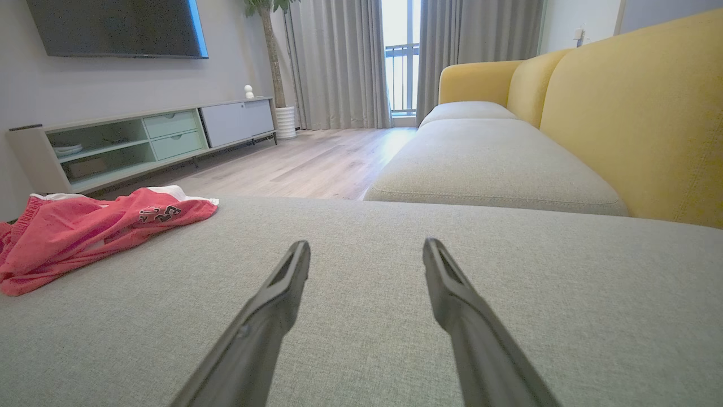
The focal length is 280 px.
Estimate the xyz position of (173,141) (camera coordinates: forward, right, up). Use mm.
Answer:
(2026, -1396, 623)

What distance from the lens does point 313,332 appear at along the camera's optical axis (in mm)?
229

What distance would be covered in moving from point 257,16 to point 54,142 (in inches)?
100.90

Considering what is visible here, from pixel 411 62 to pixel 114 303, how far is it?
3999 mm

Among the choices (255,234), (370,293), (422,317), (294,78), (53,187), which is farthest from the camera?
(294,78)

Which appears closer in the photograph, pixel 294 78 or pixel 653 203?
pixel 653 203

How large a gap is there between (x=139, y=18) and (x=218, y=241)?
259.9 cm

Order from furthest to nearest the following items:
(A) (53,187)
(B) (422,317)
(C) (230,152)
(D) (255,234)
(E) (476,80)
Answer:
(C) (230,152), (E) (476,80), (A) (53,187), (D) (255,234), (B) (422,317)

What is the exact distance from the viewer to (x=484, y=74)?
2.413 meters

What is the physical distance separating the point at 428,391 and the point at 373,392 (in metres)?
0.036

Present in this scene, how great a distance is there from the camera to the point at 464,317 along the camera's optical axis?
71 millimetres

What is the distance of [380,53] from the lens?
3.434m

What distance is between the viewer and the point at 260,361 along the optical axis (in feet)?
0.218

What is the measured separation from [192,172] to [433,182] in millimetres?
2326

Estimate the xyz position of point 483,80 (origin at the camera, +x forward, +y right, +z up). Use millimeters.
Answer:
(2435, 1074, 1287)

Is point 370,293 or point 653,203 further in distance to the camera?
point 653,203

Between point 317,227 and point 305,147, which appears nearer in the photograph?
point 317,227

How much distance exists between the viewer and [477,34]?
3050 millimetres

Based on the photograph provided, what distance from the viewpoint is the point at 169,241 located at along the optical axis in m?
0.391

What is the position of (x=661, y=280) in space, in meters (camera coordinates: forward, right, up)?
(0.252, 0.287, -0.053)

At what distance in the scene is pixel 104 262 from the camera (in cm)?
35.9

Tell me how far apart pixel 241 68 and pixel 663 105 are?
3481mm

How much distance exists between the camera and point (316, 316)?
0.243m
